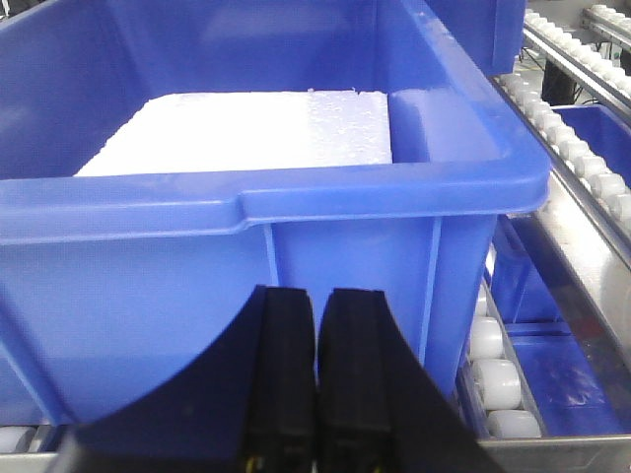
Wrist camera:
1. Quick one: depth of the spot at [103, 325]?
23.6 cm
2. How far apart are the blue crate @ [295, 197] and the white foam slab @ [246, 133] in real space, point to point?
27.7 cm
3. Judge whether the spot at [243, 237] lies more than 10 cm away from the camera.
yes
4. Is it the blue crate @ [295, 197] or the white foam slab @ [246, 133] that's farther from the camera?
the white foam slab
5. Distance of the spot at [103, 325] relative to the spot at [112, 128]?
35.1 cm
